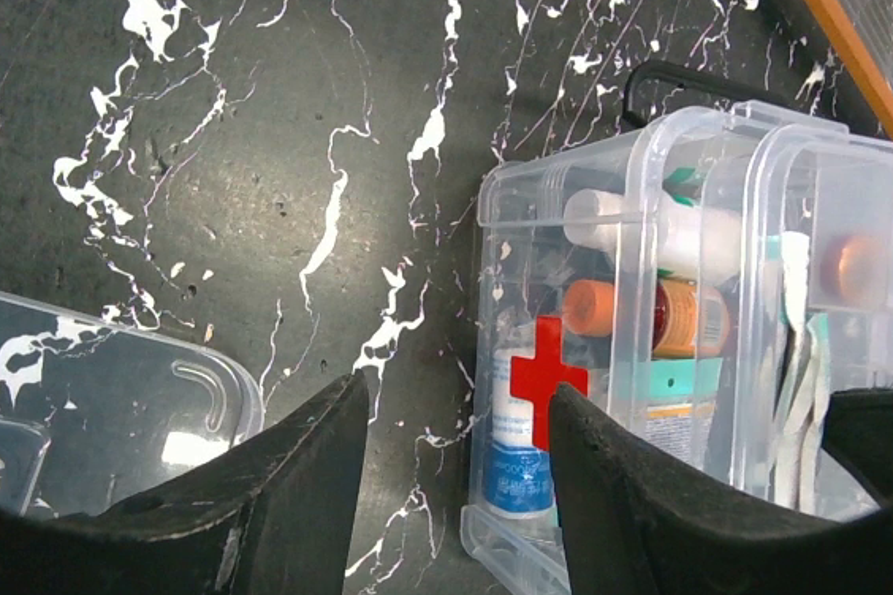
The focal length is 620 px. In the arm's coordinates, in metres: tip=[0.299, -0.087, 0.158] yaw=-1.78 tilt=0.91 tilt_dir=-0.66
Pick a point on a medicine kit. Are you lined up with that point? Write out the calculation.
Medicine kit: at (632, 328)
Where the gripper would land if lowered vertically: (301, 336)
Gap right in the image ~ 0.076 m
Gap up in the image ~ 0.010 m
Image right, in the arm's axes = (cos(yaw), sin(yaw)) = (cos(-1.78), sin(-1.78)) = (-0.208, -0.978)
Image up, in the arm's axes = (-sin(yaw), cos(yaw)) = (0.978, -0.208)
Move = gap right * image right + gap up * image up = 0.076 * (-0.208, -0.978) + 0.010 * (0.978, -0.208) = (-0.006, -0.076) m
Goal = tip + move = (0.299, -0.087) + (-0.006, -0.076) = (0.293, -0.163) m
Distance to move = sqrt((-0.006)**2 + (-0.076)**2) = 0.076 m
Lined up (within 0.02 m)? 0.076 >= 0.02, so no
